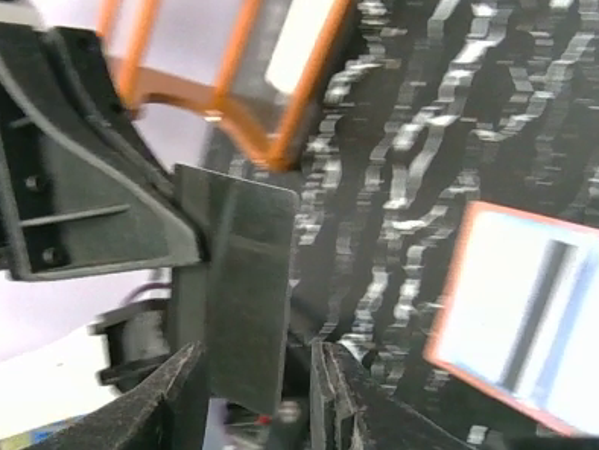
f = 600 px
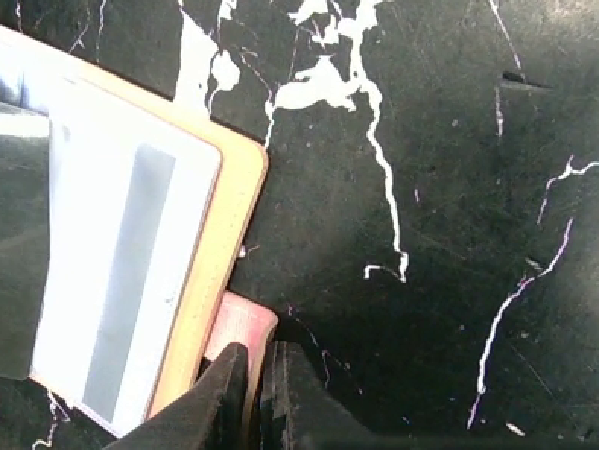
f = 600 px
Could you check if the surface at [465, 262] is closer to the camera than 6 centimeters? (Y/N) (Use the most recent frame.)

N

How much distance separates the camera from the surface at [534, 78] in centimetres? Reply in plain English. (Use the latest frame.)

Approximately 11.9 centimeters.

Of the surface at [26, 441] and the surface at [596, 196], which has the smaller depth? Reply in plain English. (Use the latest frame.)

the surface at [596, 196]

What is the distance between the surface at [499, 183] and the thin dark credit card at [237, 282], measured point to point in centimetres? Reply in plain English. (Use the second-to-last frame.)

Approximately 21.4 centimeters.

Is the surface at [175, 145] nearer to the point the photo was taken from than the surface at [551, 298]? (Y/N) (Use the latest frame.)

N

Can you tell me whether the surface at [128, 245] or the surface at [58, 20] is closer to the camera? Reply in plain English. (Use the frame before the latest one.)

The closer one is the surface at [128, 245].

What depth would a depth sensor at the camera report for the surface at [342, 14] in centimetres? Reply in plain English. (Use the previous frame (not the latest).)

I'd say 50.8 centimeters.

